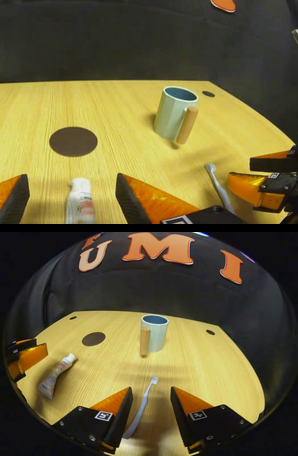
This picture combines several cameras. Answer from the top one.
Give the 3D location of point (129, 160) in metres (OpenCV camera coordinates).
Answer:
(-0.028, 0.091, 0.297)

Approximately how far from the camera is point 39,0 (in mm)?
348

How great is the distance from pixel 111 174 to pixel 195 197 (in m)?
0.143

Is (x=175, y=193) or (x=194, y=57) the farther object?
(x=194, y=57)

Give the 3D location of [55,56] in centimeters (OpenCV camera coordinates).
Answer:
(-26.7, -19.0, 46.6)

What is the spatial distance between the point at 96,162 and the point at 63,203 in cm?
9.6

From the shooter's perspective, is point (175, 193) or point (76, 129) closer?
point (175, 193)

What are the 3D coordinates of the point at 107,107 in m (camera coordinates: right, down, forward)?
(-0.099, -0.012, 0.429)

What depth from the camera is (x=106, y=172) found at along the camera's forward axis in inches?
10.24

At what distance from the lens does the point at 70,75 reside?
0.520 m

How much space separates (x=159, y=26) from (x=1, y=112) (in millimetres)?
557

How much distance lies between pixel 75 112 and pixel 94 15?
0.330 m

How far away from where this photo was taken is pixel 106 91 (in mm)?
511

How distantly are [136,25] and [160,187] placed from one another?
50.5cm

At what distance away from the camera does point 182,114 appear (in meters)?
0.340

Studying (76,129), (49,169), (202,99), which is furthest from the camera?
(202,99)

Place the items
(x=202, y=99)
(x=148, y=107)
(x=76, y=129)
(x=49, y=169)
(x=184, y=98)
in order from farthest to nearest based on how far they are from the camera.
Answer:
(x=202, y=99) > (x=148, y=107) > (x=184, y=98) > (x=76, y=129) > (x=49, y=169)

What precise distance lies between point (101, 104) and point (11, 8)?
1.342 ft

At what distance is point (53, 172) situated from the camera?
0.749 ft

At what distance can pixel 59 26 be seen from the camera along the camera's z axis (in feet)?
1.374

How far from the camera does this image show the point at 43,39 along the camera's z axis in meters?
0.420

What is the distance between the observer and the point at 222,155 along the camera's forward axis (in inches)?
14.15

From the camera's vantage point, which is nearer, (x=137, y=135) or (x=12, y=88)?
(x=137, y=135)
